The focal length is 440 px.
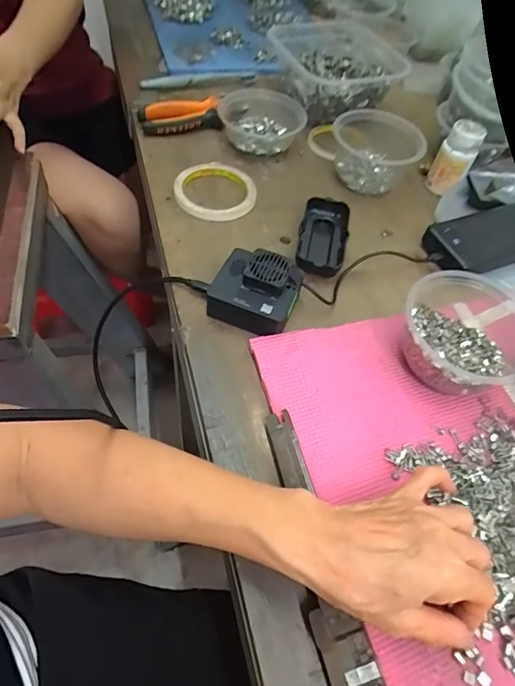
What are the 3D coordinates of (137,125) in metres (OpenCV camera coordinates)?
(-0.158, -0.287, 0.586)

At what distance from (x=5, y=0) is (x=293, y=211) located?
23.57 inches

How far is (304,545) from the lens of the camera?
262 mm

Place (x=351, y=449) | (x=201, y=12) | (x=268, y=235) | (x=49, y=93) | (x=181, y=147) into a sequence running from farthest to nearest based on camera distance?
(x=201, y=12)
(x=49, y=93)
(x=181, y=147)
(x=268, y=235)
(x=351, y=449)

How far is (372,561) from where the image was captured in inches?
10.07

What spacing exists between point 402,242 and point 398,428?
0.256 meters

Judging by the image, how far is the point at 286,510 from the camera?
0.277 meters

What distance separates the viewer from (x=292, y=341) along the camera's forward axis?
1.365 ft

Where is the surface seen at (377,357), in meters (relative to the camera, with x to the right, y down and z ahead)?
(0.112, 0.013, 0.415)

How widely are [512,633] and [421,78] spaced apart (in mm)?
844

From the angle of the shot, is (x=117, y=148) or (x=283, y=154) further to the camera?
(x=117, y=148)

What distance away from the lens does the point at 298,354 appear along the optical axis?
1.340ft

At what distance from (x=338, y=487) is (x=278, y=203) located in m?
0.343

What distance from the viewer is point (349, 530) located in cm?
26.8

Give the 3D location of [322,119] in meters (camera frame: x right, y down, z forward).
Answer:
(0.093, -0.320, 0.636)

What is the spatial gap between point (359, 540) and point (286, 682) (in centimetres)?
11.0

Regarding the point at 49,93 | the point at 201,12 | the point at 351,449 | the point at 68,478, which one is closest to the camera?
the point at 68,478

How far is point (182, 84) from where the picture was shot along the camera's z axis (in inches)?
25.76

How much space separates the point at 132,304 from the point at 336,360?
0.721m

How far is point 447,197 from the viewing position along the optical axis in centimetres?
57.6

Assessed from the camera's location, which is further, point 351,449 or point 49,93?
point 49,93

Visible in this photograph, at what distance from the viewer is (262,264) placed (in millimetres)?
423

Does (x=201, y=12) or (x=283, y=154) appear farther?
(x=201, y=12)
